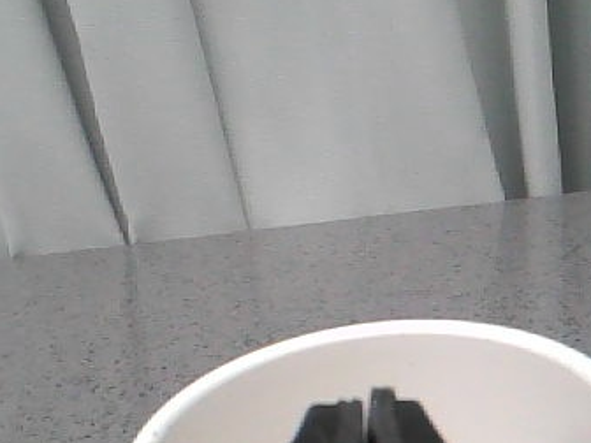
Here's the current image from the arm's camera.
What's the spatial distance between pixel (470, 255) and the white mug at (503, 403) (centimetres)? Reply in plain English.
In the real scene, pixel (470, 255) and the white mug at (503, 403) are separated by 33.4 centimeters, point to point.

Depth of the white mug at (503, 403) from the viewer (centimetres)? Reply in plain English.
Relative to the camera, the white mug at (503, 403) sits at a depth of 18.9 centimeters.

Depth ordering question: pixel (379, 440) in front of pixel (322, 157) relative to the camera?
yes

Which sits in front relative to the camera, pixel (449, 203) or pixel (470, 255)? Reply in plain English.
Of pixel (449, 203) and pixel (470, 255), the lower depth value goes to pixel (470, 255).

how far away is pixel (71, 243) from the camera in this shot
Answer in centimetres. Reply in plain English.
Relative to the camera, pixel (71, 243) sits at a depth of 65.5 centimeters.

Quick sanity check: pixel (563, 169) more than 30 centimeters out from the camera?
yes

